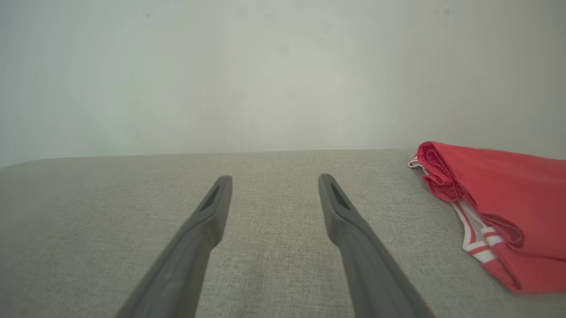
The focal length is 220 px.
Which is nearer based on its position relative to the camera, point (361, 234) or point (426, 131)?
point (361, 234)

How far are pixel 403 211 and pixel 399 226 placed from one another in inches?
0.95

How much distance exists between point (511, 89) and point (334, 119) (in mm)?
346

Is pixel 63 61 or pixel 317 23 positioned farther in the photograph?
pixel 63 61

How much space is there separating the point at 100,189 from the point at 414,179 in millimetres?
371

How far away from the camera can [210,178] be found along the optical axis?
266mm

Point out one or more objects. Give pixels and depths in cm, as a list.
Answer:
- pale wall (265, 75): 44.8 cm

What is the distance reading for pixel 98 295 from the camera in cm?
14.1

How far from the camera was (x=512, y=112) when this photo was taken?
423mm

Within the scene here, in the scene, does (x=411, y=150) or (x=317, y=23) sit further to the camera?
(x=317, y=23)

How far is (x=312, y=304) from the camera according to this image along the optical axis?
136 mm

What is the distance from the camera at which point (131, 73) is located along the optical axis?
0.48 m

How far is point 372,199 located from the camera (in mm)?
223

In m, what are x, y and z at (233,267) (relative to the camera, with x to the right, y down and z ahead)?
(-0.038, 0.068, 0.158)

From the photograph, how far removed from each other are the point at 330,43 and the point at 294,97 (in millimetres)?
118

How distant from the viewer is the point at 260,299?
13.9 centimetres

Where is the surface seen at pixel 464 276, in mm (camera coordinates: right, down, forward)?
(126, 72, 148)

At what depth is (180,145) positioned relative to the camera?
55.1 cm
